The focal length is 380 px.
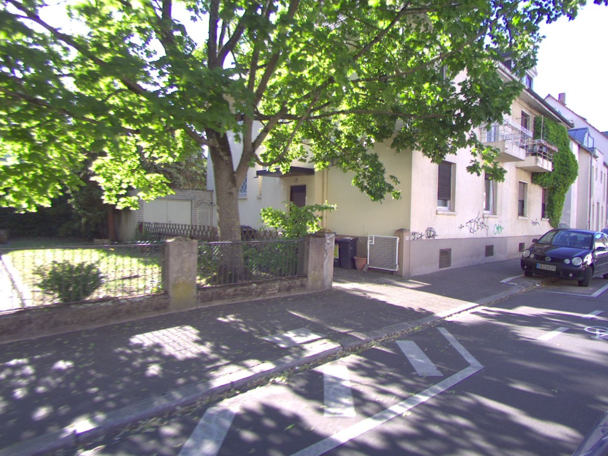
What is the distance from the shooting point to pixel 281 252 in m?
7.94

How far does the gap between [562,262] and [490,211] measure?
15.4 feet

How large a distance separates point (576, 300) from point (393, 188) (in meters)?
5.02

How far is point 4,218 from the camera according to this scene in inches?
777

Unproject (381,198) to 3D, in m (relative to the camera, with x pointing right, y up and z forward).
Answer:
(2.29, 0.84, 11.10)

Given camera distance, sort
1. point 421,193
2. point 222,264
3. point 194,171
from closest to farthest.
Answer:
point 222,264 → point 421,193 → point 194,171

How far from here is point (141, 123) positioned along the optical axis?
191 inches

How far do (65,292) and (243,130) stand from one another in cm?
320

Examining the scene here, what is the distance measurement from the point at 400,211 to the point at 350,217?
6.07 ft

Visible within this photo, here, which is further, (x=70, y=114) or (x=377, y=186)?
(x=377, y=186)

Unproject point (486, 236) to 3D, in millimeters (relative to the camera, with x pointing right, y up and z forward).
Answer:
(6734, -316, 13805)

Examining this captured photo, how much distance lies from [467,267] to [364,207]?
3886 mm

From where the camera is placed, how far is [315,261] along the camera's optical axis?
25.5ft

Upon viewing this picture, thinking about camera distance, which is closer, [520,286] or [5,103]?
[5,103]

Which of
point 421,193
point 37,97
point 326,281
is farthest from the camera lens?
point 421,193

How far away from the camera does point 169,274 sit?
225 inches

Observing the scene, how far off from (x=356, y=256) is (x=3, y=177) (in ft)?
27.2

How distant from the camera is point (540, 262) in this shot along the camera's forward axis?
10189 millimetres

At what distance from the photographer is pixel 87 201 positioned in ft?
57.5

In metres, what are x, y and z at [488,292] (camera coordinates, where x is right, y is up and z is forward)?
(4.22, -1.42, 8.54)

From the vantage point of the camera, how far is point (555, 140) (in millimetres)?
16137

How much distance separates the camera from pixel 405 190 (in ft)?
34.4

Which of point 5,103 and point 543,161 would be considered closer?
point 5,103
